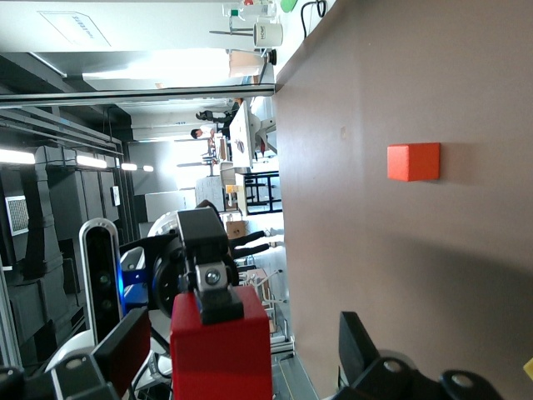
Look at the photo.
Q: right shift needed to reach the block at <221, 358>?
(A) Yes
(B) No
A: (B) No
